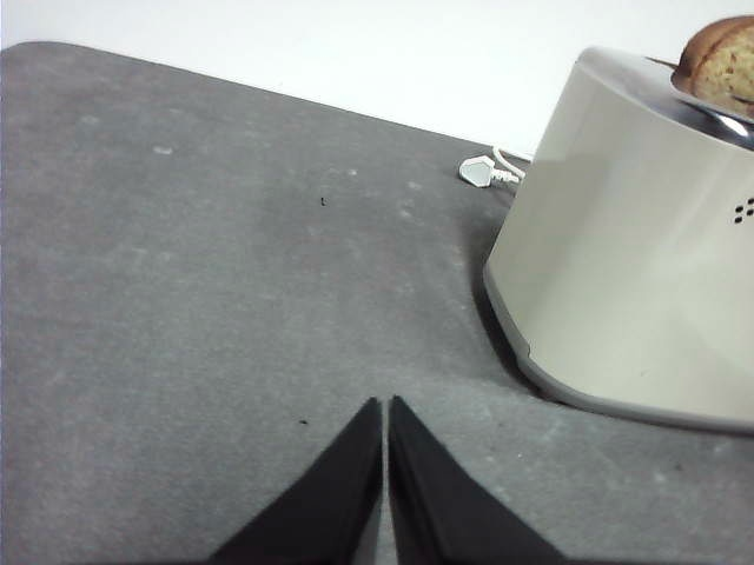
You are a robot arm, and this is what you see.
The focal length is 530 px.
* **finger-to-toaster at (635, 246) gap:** 19cm
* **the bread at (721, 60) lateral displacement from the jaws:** right 19cm
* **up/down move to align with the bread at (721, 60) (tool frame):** up 8cm
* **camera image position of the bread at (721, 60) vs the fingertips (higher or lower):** higher
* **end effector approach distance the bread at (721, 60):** 23cm
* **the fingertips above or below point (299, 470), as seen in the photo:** above
